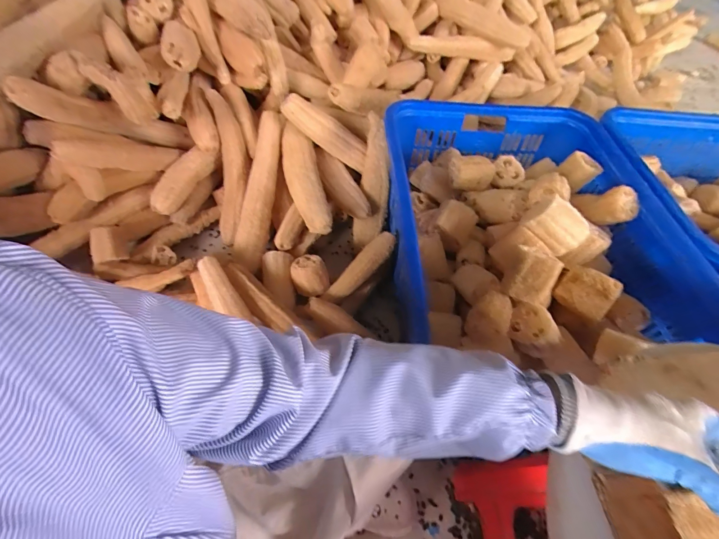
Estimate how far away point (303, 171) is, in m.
0.917
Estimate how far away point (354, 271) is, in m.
0.896
